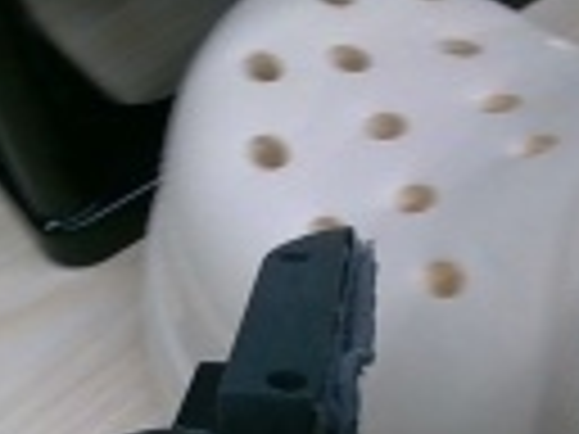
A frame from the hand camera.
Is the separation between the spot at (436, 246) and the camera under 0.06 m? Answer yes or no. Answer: no
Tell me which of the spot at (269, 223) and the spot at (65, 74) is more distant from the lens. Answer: the spot at (65, 74)
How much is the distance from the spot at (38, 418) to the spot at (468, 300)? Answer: roughly 0.13 m
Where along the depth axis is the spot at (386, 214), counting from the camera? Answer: roughly 0.16 m
